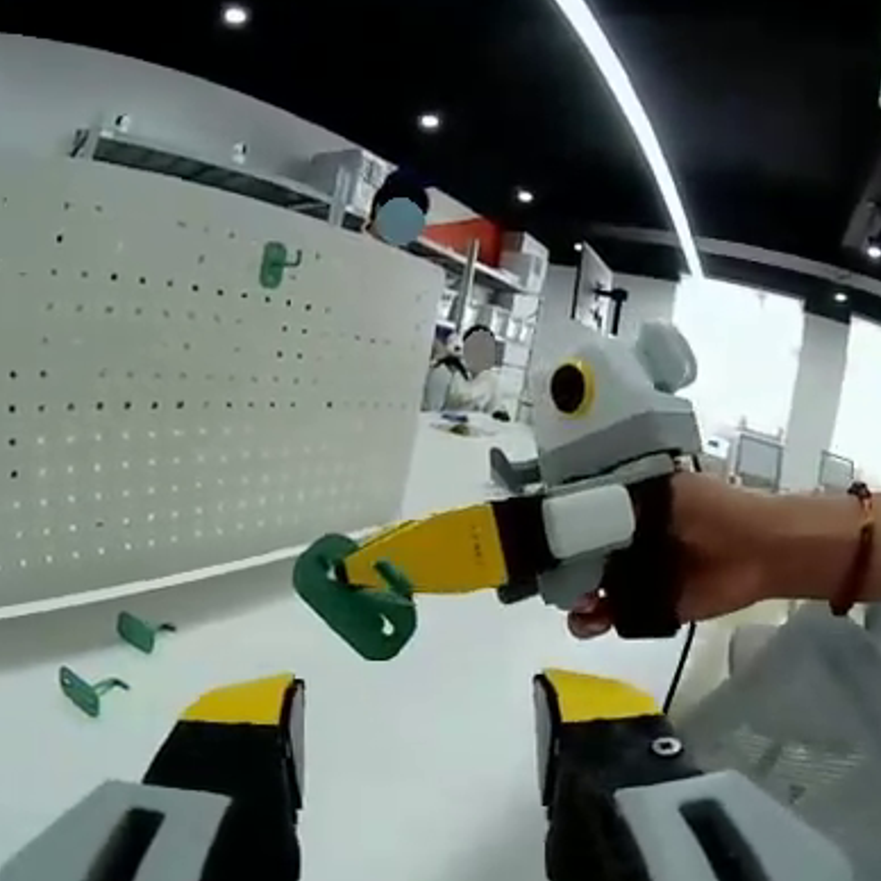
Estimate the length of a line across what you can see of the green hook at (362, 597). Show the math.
Physical size ≈ 4.3 cm
Edges: (310, 545), (408, 643)
Size in the image = √((408 − 310)² + (643 − 545)²) = 139 px
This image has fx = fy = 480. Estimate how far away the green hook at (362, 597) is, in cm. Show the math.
Distance = focal length × physical size / size in the image = 480 × 4.3 / 139 = 14.8 cm
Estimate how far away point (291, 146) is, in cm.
282.1
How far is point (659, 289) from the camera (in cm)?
496.4
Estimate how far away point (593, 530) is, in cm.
14.8
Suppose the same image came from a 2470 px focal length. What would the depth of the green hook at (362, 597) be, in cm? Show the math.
Distance = focal length × physical size / size in the image = 2470 × 4.3 / 139 = 76.4 cm
